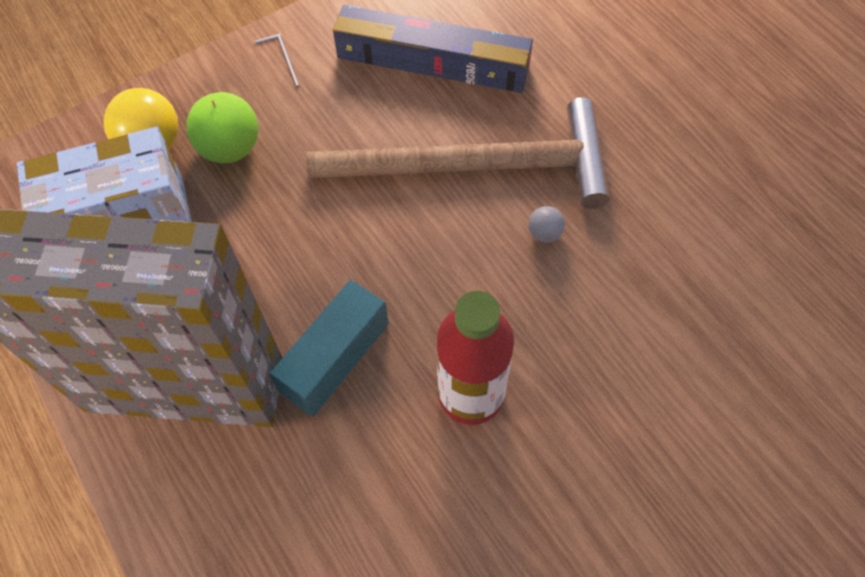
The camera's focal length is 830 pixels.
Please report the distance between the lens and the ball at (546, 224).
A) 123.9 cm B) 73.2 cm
B
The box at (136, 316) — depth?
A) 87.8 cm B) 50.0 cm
B
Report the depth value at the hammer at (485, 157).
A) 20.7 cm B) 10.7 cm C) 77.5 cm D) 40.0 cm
C
